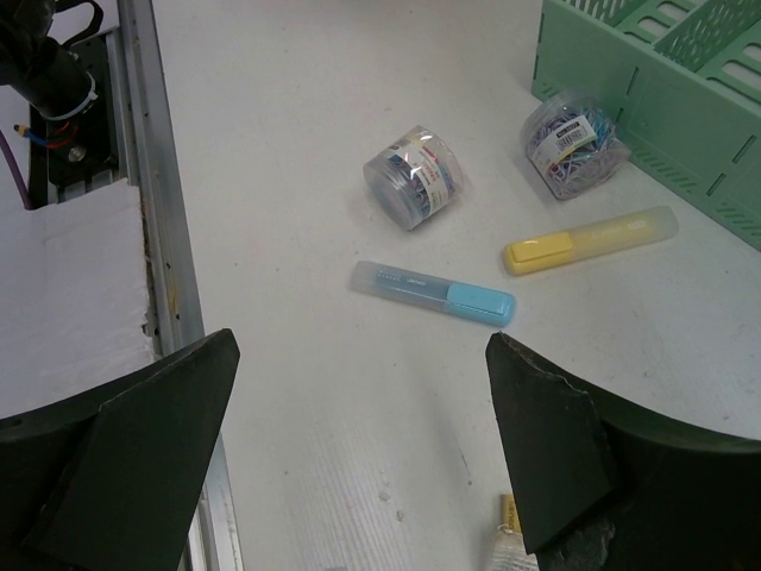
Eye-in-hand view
<question>For the quickest grab of the yellow highlighter at (654, 225), should the gripper parked at the right or left edge of the picture be used?</question>
<answer>Right</answer>
<question>If someone behind the camera can't find the yellow highlighter at (654, 225), should I say check to the left or right of the blue highlighter at (464, 300)?</question>
<answer>Right</answer>
<question>From the wrist camera's view, on which side of the gripper, left or right, could another object sit without sharing the blue highlighter at (464, 300)'s side?</question>
<answer>Left</answer>
